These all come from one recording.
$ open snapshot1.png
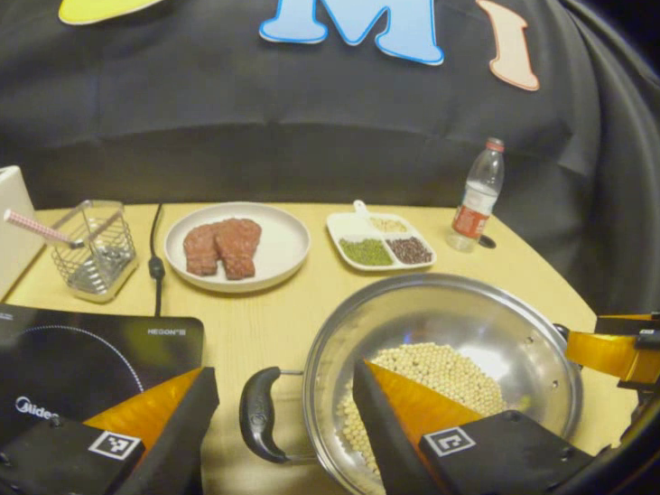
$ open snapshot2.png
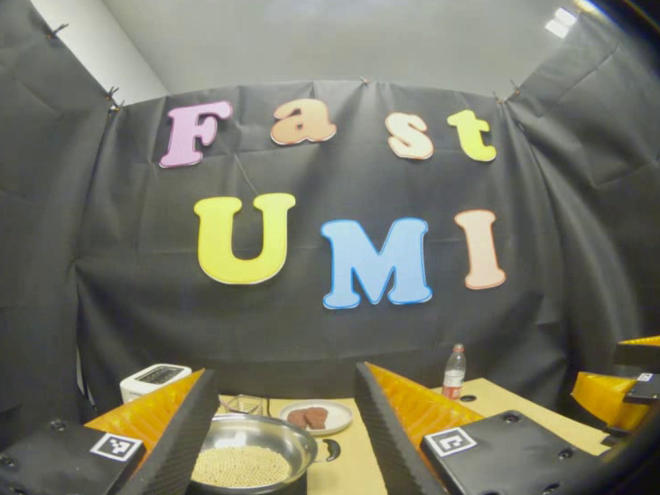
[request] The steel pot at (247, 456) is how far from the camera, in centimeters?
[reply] 41.0 cm.
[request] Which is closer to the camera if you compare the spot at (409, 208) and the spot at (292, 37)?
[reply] Pretty sure it's the spot at (409, 208).
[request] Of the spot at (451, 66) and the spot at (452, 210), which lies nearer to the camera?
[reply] Pretty sure it's the spot at (452, 210).
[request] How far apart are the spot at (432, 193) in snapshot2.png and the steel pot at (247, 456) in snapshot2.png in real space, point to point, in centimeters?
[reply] It's about 106.2 cm.
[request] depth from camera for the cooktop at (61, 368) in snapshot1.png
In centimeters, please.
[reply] It's about 14.0 cm away.
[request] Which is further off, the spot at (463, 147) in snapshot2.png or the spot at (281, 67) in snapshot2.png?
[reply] That would be the spot at (281, 67) in snapshot2.png.
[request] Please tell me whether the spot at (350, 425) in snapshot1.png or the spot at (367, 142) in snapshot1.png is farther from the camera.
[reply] It would be the spot at (367, 142) in snapshot1.png.
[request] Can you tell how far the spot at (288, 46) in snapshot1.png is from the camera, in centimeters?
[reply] Somewhere near 37.0 cm.
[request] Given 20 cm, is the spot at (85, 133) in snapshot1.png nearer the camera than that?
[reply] No.
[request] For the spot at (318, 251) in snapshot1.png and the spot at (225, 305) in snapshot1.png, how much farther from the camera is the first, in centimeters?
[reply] 11.7 cm.
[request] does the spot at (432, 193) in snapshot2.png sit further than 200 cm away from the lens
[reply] No.
